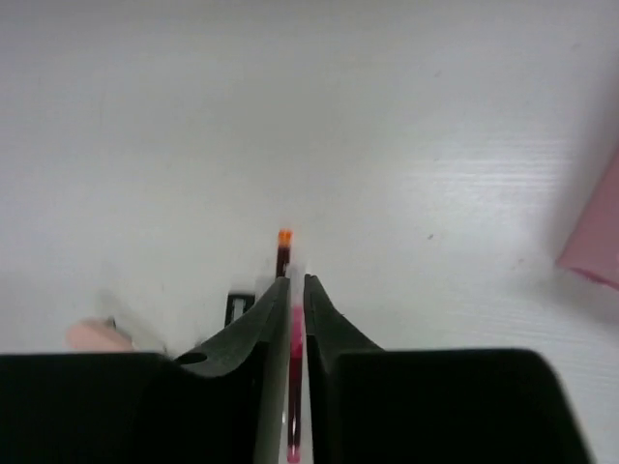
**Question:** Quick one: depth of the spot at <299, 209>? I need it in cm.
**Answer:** 28.2 cm

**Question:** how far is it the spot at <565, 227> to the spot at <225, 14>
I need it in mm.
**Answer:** 296 mm

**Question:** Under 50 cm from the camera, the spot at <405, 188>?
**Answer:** Yes

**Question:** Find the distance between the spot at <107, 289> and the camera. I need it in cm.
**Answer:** 31.6 cm

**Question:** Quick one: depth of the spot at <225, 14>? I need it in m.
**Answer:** 0.306 m

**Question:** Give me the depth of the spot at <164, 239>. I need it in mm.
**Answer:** 306 mm

